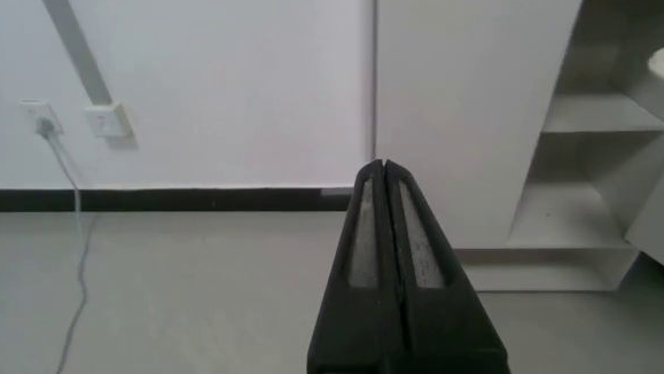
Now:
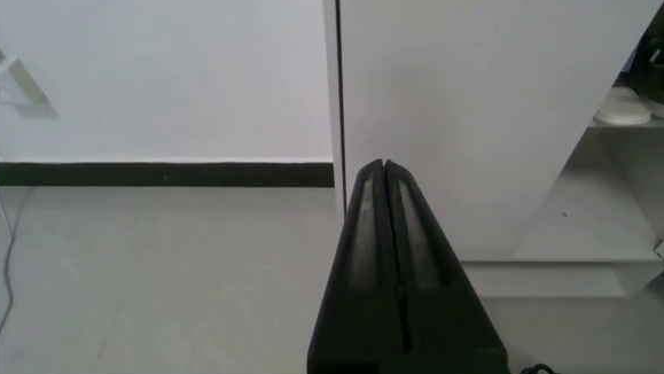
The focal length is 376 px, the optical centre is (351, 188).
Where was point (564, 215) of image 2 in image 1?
[547, 213]
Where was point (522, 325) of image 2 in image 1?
[523, 312]
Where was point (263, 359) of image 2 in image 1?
[303, 340]
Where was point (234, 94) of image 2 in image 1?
[281, 128]
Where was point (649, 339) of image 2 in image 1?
[633, 321]
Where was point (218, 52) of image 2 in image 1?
[273, 95]
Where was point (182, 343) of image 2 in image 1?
[233, 329]
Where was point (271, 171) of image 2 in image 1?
[305, 194]
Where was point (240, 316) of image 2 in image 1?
[281, 307]
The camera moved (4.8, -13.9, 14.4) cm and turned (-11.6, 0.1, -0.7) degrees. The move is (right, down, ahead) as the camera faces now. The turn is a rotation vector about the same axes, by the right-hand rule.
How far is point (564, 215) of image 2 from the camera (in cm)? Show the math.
Same point in image 1: (547, 213)
Lens distortion: small
Corrected for the turn = (547, 213) rotated by (11.6, -0.1, 0.7) degrees = (548, 139)
Shift in y = 139 - 215 = -76 px
Pixels from centre = 139 - 188 = -49 px
Depth = (focal length * move down - pixels from centre * move ahead) / shift = (376 * (-13.9) - (-49) * 14.4) / (-76) = (-5226.4 - (-705.6)) / (-76) = -4520.8 / (-76) = 59.5 cm
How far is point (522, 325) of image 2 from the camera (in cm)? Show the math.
Same point in image 1: (523, 312)
Lens distortion: small
Corrected for the turn = (523, 312) rotated by (11.6, -0.1, 0.7) degrees = (514, 234)
Shift in y = 234 - 325 = -91 px
Pixels from centre = 234 - 188 = 46 px
Depth = (focal length * move down - pixels from centre * move ahead) / shift = (376 * (-13.9) - 46 * 14.4) / (-91) = (-5226.4 - 662.4) / (-91) = -5888.8 / (-91) = 64.7 cm
